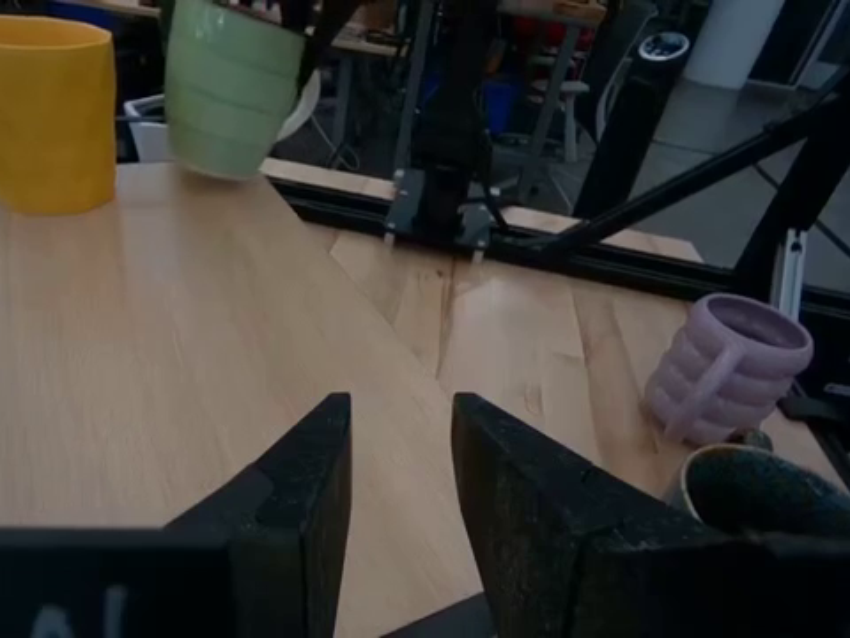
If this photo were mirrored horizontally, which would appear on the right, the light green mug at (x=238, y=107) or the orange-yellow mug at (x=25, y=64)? The orange-yellow mug.
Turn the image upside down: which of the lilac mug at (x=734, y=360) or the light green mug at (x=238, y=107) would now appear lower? The light green mug.
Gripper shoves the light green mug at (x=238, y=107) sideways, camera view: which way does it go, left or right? Left.
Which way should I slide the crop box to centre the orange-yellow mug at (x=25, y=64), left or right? Left.
